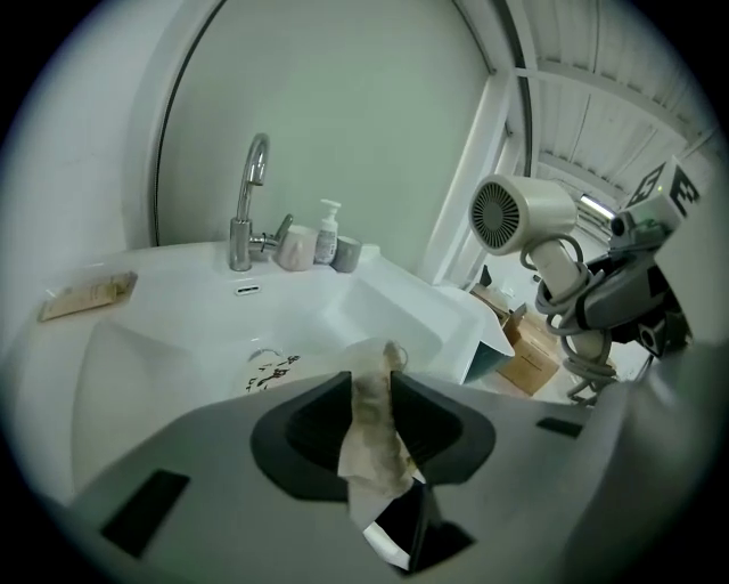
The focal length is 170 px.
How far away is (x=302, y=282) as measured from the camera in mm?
404

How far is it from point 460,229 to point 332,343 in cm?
134.6

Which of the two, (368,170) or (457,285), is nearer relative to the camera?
(368,170)

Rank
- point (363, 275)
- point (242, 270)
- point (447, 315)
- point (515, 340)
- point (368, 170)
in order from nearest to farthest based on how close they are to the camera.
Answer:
point (242, 270), point (447, 315), point (363, 275), point (368, 170), point (515, 340)

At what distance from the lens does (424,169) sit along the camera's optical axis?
0.858 m

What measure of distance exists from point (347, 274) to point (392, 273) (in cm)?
18.2

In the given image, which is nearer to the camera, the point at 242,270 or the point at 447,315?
the point at 242,270

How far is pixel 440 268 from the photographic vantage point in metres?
1.374

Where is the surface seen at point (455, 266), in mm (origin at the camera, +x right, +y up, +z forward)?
(1199, 334, 2193)

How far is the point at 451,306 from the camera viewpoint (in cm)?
50.2

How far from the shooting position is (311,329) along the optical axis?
17.03 inches

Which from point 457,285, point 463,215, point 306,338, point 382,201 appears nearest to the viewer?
point 306,338

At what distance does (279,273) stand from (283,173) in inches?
13.21

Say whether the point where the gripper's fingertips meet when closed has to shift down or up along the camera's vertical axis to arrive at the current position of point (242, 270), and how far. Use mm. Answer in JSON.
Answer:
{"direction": "up", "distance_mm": 96}

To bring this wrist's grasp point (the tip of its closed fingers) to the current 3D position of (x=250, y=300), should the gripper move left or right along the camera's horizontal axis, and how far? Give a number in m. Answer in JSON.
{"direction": "left", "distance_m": 0.255}

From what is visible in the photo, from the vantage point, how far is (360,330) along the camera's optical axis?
47.3 cm

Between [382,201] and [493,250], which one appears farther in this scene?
[382,201]

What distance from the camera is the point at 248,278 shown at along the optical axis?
1.019ft

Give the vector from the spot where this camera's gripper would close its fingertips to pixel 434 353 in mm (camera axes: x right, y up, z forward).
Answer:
(143, -87, 249)

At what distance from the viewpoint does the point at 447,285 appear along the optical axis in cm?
168.7

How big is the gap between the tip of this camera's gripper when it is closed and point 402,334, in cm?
32.3

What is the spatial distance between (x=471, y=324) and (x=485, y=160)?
136.4cm

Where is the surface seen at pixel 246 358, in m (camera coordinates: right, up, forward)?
(-0.254, -0.143, 0.303)

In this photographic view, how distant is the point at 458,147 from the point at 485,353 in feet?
4.536

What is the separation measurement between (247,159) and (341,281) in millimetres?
367

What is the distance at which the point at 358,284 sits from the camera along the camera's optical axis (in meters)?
0.508

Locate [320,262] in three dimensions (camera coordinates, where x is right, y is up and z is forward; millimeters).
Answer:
(-126, 75, 450)
